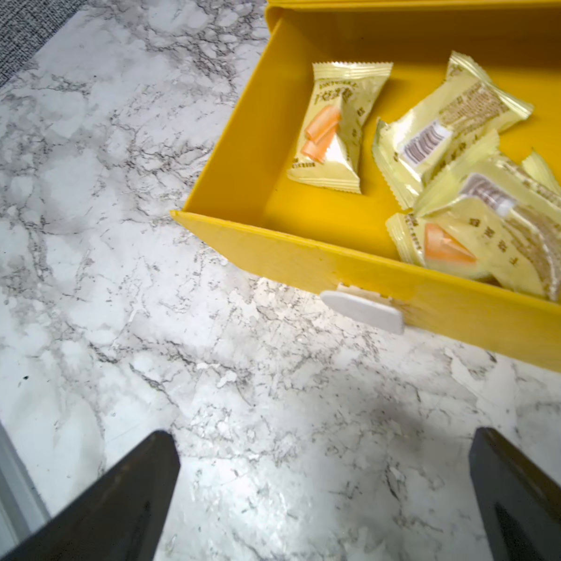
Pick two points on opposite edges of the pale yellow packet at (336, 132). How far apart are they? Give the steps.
True size ≈ 8.0 cm
Opposite edges: (323, 186), (353, 63)
Apparent size = √((353 - 323)² + (186 - 63)²) = 127 px
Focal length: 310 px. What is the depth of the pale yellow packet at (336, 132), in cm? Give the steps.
Distance from the camera = focal length · true size / apparent size = 310 · 8.0 / 127 = 19.5 cm
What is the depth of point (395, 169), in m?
0.18
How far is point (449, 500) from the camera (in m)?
0.14
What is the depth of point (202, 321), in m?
0.20
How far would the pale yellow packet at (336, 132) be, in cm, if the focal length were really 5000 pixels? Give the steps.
Distance from the camera = focal length · true size / apparent size = 5000 · 8.0 / 127 = 315.0 cm
